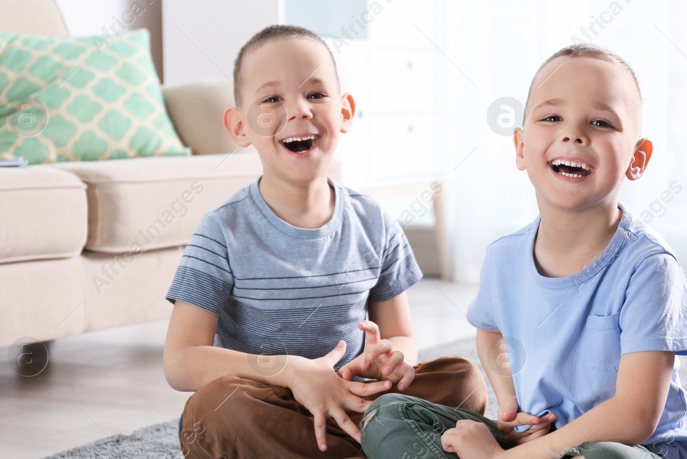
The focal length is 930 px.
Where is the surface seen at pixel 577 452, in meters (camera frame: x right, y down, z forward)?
(0.22, 0.21, 0.87)

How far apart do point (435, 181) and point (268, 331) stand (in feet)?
6.28

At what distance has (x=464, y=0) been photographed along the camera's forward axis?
117 inches

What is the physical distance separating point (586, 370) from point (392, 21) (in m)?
2.16

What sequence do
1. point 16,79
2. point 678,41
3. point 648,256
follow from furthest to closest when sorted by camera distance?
point 678,41 → point 16,79 → point 648,256

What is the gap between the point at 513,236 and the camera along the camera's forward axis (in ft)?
3.47

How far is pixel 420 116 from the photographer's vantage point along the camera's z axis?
9.90 feet

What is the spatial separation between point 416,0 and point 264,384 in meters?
2.17

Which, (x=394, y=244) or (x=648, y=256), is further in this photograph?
(x=394, y=244)

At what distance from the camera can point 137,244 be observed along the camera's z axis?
1.80m

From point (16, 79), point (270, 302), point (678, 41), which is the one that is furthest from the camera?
point (678, 41)

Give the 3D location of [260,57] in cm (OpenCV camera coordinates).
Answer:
(-11, -22, 118)

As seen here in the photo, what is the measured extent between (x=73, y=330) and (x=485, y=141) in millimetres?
1657

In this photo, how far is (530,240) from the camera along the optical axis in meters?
1.02

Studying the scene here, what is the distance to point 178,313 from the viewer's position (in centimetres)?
113

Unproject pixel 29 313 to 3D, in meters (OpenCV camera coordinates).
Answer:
(-0.55, 0.15, 1.64)

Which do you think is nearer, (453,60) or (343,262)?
(343,262)

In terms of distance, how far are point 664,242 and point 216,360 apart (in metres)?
0.53

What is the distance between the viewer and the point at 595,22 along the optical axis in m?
2.78

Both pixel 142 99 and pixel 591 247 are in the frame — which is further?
pixel 142 99

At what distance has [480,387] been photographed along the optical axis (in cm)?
116

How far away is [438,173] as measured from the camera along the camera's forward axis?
3068mm

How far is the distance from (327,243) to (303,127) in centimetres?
15
